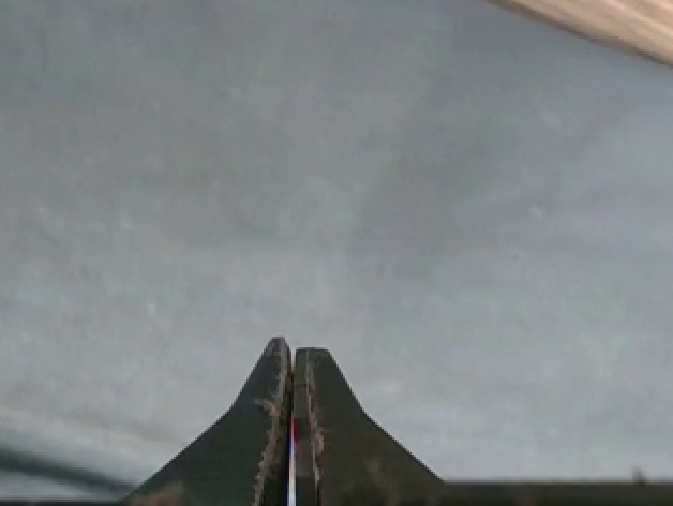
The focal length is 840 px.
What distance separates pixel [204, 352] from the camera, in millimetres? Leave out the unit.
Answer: 194
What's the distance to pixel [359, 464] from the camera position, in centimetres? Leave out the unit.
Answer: 9.0
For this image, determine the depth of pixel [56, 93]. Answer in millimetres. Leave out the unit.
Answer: 166
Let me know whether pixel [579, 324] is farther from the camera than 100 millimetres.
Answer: Yes
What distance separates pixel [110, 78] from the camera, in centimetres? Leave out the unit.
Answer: 16.5
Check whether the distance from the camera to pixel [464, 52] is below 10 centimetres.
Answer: No
